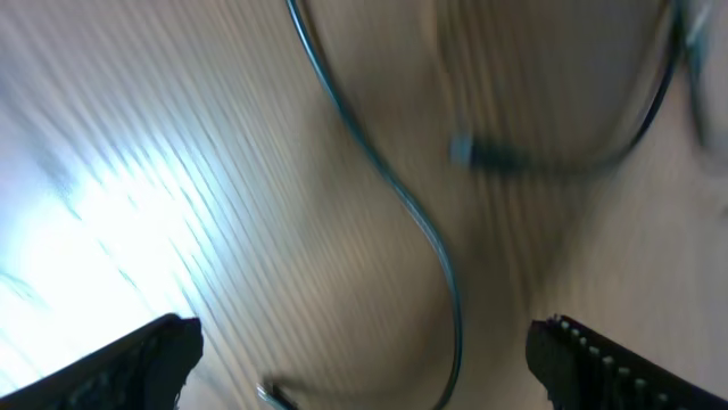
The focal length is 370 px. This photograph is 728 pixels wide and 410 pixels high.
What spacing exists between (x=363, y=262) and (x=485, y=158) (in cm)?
9.2

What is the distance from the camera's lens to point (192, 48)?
0.551ft

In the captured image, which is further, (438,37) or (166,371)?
(438,37)

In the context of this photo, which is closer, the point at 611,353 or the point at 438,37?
the point at 611,353

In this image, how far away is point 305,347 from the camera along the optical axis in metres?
0.22

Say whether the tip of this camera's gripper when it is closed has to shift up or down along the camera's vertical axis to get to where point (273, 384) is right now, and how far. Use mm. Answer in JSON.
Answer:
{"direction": "down", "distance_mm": 75}

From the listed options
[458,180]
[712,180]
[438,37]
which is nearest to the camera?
[438,37]

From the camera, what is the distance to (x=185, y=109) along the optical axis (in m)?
0.17

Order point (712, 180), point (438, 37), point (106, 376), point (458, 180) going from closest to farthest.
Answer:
point (106, 376) → point (438, 37) → point (458, 180) → point (712, 180)

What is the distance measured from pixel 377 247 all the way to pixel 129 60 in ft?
0.50

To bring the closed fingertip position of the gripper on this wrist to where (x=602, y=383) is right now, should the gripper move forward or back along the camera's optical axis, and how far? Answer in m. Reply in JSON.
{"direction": "back", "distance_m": 0.020}

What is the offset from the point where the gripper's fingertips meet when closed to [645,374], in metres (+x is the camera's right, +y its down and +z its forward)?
(0.051, -0.004, -0.030)

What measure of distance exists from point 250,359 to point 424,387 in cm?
11.6

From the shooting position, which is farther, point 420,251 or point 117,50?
point 420,251

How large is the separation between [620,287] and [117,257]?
317mm

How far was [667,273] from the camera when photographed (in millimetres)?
267

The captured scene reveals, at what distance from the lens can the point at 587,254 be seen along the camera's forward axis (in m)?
0.25

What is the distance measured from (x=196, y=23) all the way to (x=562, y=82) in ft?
0.64

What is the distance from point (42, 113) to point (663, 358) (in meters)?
0.43

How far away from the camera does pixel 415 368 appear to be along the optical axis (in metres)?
0.24

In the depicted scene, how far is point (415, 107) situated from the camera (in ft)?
0.65

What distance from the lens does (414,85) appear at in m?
0.19

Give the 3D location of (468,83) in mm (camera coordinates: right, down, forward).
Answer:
(54, -65, 199)

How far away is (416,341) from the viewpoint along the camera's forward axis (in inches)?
9.28

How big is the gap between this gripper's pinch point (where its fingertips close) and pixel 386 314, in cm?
13.6

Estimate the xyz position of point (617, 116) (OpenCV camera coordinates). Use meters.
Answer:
(0.153, -0.054, 0.223)

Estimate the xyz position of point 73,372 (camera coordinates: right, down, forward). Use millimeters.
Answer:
(-52, 29, 64)
